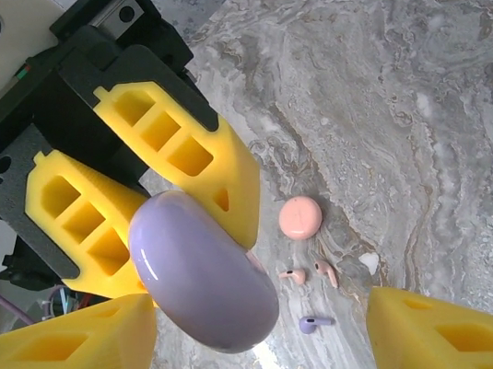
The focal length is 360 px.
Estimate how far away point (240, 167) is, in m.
0.107
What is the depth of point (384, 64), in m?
0.435
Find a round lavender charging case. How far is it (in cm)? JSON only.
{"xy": [209, 284], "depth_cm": 8.3}
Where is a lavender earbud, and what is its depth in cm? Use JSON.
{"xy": [307, 324], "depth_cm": 35.3}
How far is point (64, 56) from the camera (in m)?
0.115
